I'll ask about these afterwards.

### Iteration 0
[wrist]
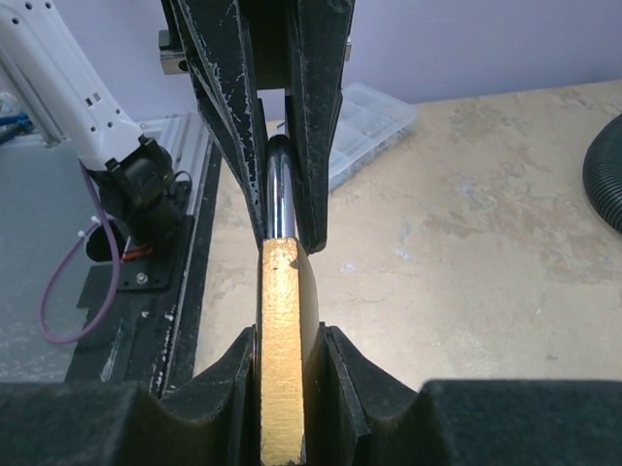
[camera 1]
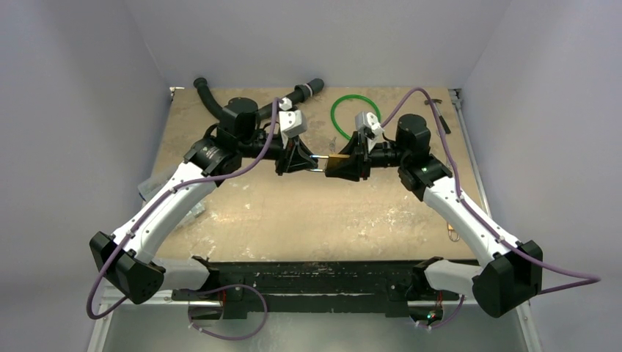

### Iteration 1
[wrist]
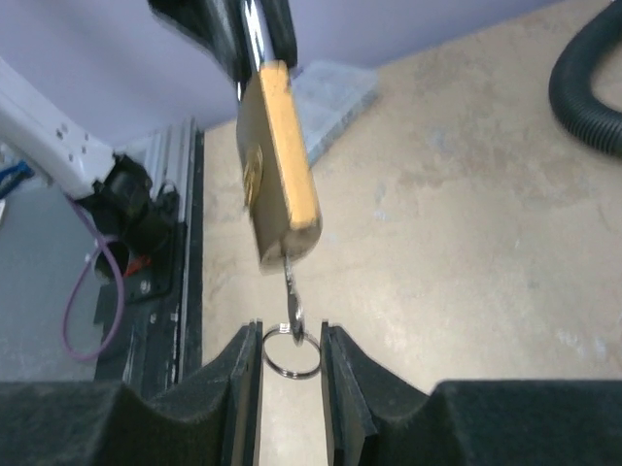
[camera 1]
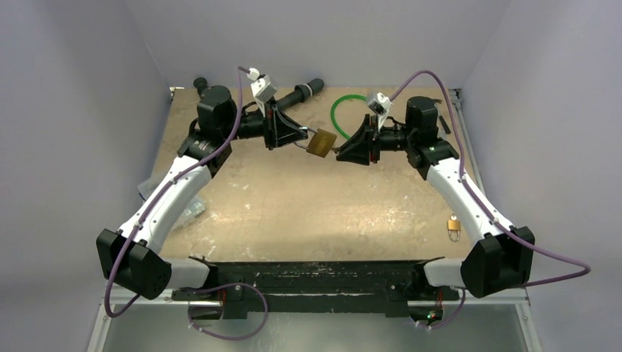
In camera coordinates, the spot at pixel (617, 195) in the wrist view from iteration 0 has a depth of 507 mm.
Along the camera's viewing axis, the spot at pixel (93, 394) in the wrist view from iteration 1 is 32 mm out.

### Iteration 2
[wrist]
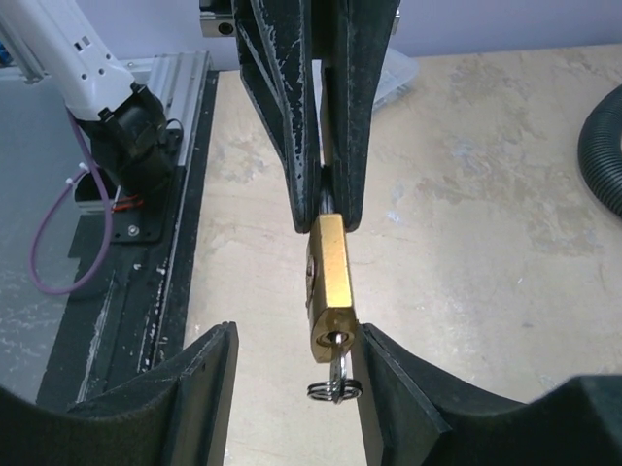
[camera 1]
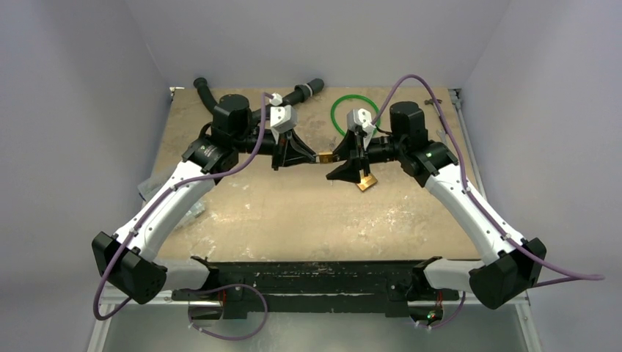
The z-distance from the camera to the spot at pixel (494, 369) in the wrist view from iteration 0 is 422 mm.
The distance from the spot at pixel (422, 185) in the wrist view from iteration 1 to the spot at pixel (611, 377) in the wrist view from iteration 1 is 289 mm.
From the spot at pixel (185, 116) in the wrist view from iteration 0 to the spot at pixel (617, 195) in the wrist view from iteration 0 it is 684 mm.
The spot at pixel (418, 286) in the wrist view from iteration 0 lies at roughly 495 mm from the camera.
